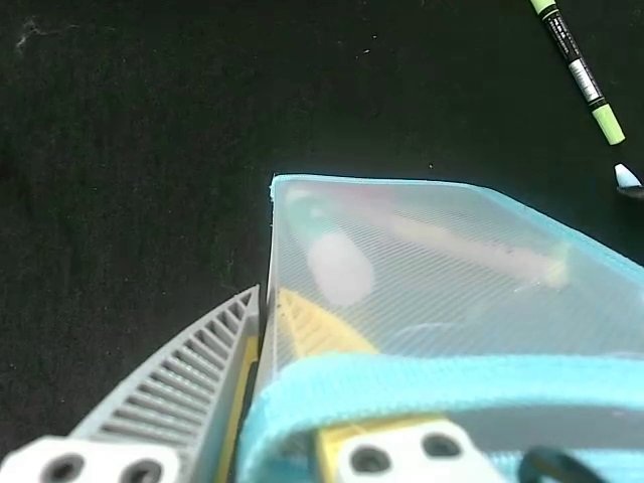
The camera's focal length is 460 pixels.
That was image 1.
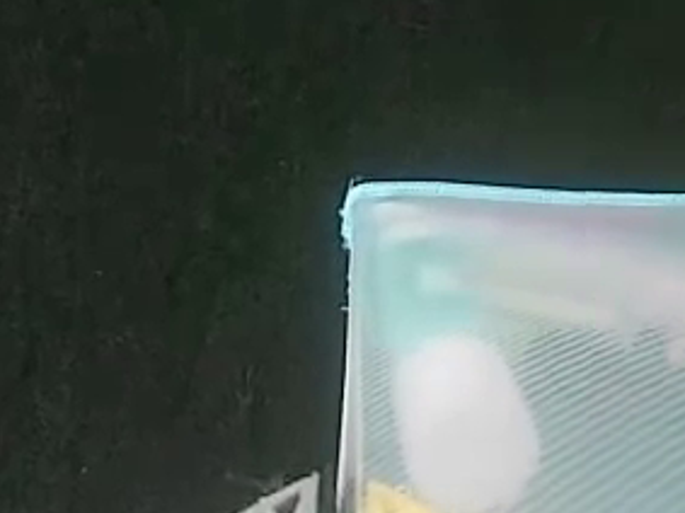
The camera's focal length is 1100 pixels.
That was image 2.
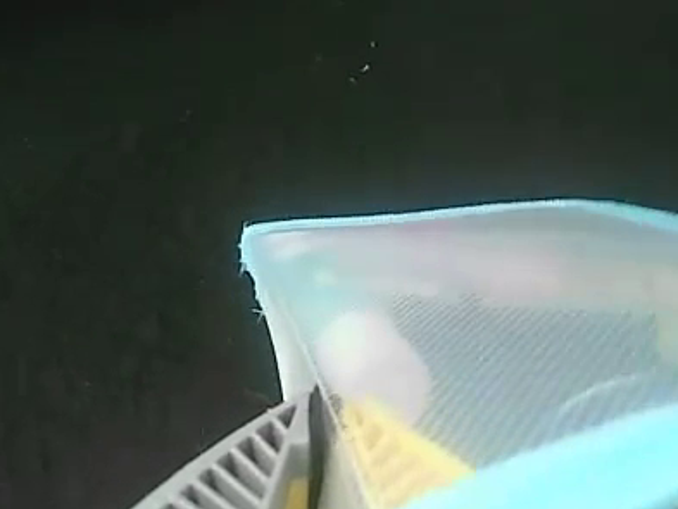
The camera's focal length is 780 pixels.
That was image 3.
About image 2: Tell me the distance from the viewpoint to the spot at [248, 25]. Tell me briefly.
The depth of the spot at [248, 25] is 357 millimeters.
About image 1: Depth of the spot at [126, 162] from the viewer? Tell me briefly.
The spot at [126, 162] sits 326 millimeters from the camera.
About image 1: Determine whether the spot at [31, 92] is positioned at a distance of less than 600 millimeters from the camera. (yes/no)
Yes
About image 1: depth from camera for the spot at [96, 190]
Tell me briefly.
The spot at [96, 190] sits 322 millimeters from the camera.
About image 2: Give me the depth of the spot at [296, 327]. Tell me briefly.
The spot at [296, 327] has a depth from the camera of 338 millimeters.
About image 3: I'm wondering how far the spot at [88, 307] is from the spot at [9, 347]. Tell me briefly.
Going straight from the spot at [9, 347] to the spot at [88, 307] covers 32 millimeters.
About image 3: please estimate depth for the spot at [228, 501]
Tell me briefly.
Along the camera's viewing axis, the spot at [228, 501] is 105 millimeters out.
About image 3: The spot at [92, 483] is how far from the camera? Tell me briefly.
Relative to the camera, the spot at [92, 483] sits at a depth of 277 millimeters.
